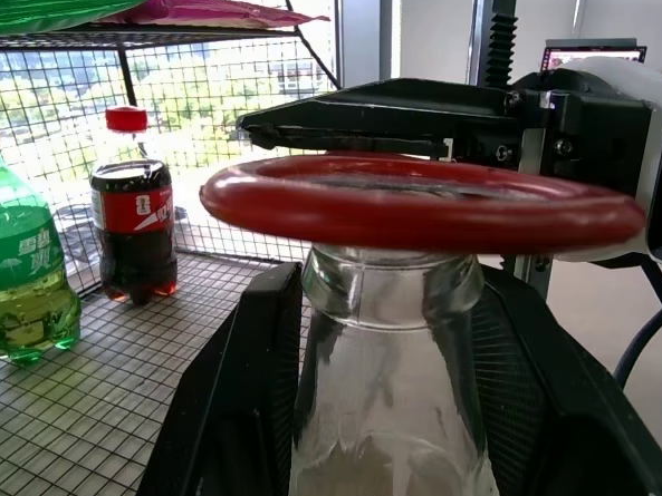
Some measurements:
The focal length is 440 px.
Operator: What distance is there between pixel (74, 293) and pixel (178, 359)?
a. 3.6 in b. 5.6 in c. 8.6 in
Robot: a
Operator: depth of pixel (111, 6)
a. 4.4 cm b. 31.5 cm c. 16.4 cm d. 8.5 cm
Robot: c
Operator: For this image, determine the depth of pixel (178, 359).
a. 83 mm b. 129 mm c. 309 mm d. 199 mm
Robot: c
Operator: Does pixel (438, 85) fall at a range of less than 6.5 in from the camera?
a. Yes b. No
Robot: a
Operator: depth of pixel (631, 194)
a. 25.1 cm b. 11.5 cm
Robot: b
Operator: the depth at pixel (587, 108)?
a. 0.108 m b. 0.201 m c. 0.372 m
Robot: a
